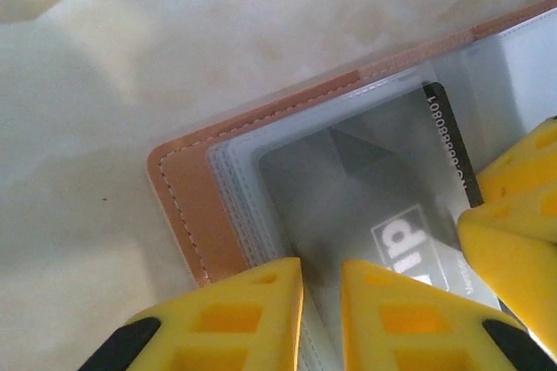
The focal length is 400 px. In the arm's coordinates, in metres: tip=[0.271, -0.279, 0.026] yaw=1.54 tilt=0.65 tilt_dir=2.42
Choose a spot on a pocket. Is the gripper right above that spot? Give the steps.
Pocket: at (446, 140)
Spot straight below the gripper: (314, 273)
Gap right in the image ~ 0.037 m
Gap up in the image ~ 0.033 m
Image right, in the arm's axes = (cos(yaw), sin(yaw)) = (cos(1.54), sin(1.54)) = (0.031, 1.000)
Image up, in the arm's axes = (-sin(yaw), cos(yaw)) = (-1.000, 0.031)
Move = gap right * image right + gap up * image up = 0.037 * (0.031, 1.000) + 0.033 * (-1.000, 0.031) = (-0.032, 0.038) m
Target = tip + move = (0.271, -0.279) + (-0.032, 0.038) = (0.239, -0.241) m
Distance to move = sqrt((-0.032)**2 + 0.038**2) = 0.050 m
Lined up (within 0.02 m)? 0.050 >= 0.02, so no
